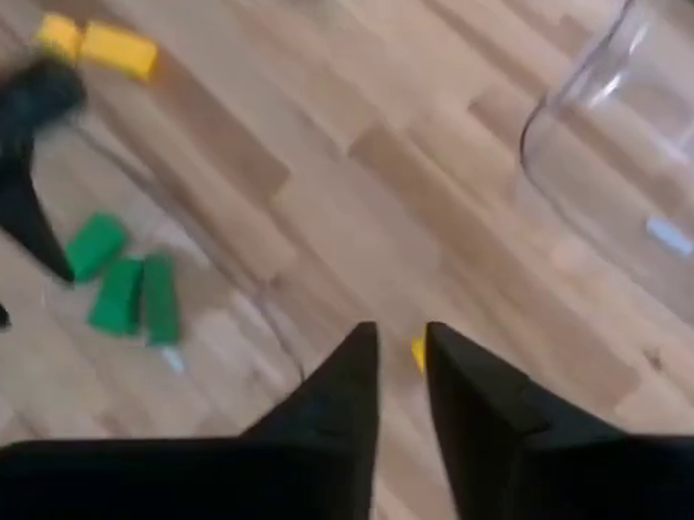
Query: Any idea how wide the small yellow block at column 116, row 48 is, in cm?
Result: 3.3 centimeters
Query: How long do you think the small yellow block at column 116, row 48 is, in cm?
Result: 6.7 centimeters
